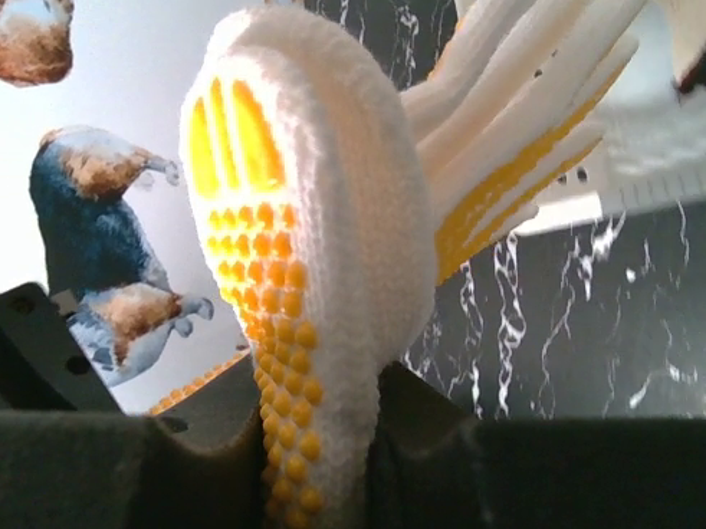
point-to-point distance the point at 347,3–the point at 163,164 (inches)	12
point-to-point distance the point at 682,217–the point at 22,341 (inches)	12
point-to-point distance the point at 508,378–the point at 141,9 (inches)	23
the point at 347,3 distance from lens (inches)	23
the point at 682,217 or the point at 163,164 in front	point at 682,217
nearer of the point at 22,341 and the point at 508,378	point at 22,341
measured depth of the point at 639,270 (inches)	13
the point at 141,9 range from camera (inches)	26
